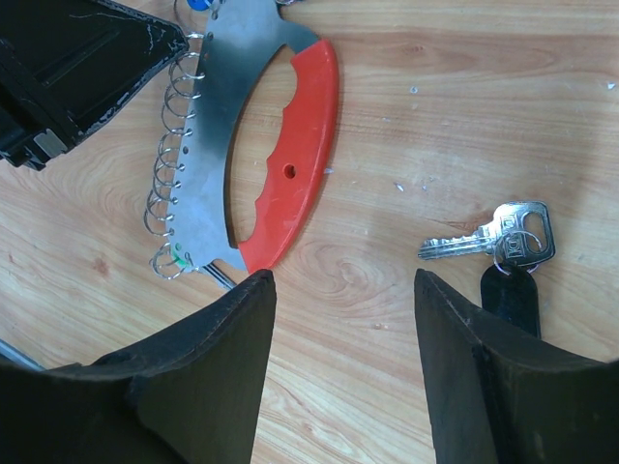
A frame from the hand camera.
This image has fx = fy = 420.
How long would a straight line from point (347, 200) to point (199, 106) be?
Options: 0.10 meters | 0.02 meters | 0.01 meters | 0.05 meters
Answer: 0.10 meters
How much further from the lens than point (14, 157) is point (101, 284)?
Options: 0.15 meters | 0.10 meters
Answer: 0.15 meters
Say the depth of point (347, 200).
Options: 0.19 meters | 1.99 meters | 0.91 meters | 0.42 meters
Answer: 0.19 meters
From where this photo was taken, how far away is point (199, 106)?
Options: 0.23 meters | 0.44 meters
Answer: 0.23 meters
Identify the one closer to the camera: point (500, 386) or point (34, 356).
Options: point (34, 356) | point (500, 386)
Answer: point (500, 386)
What is the distance between the camera and point (408, 111)?
Options: 0.38 meters | 0.25 meters | 0.17 meters | 0.11 meters
Answer: 0.17 meters
Can you measure point (14, 157) to point (101, 284)?
Options: 0.36 meters | 0.17 meters
Answer: 0.17 meters
